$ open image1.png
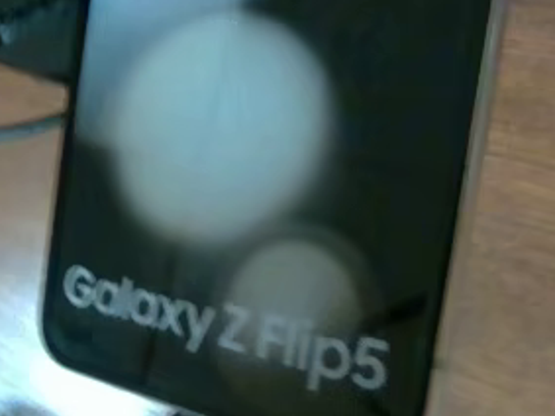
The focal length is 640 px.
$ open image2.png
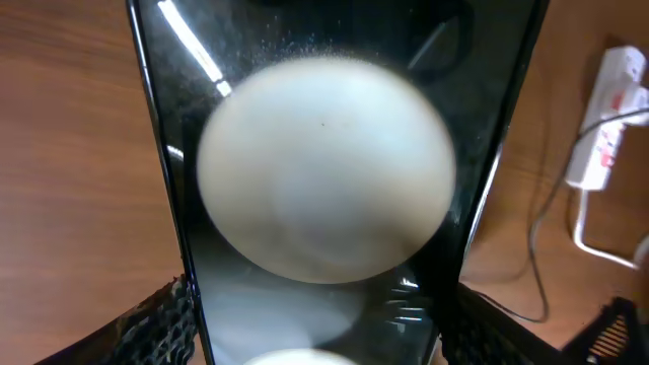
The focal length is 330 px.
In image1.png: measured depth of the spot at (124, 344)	4 inches
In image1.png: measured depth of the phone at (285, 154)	4 inches
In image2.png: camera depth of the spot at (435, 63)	3 inches
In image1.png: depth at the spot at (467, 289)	11 inches
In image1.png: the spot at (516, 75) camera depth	11 inches
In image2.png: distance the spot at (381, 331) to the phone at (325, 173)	2 inches
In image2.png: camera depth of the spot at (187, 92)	3 inches
